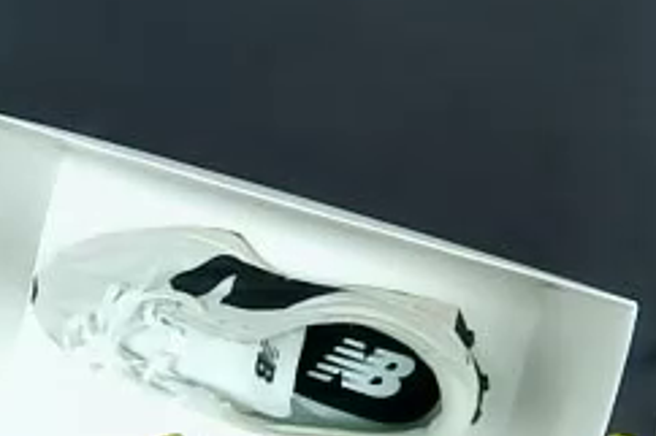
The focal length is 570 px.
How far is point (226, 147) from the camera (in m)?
0.381
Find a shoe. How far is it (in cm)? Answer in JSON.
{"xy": [177, 310], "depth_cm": 29.0}
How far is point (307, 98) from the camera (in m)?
0.383
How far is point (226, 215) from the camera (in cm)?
37.7
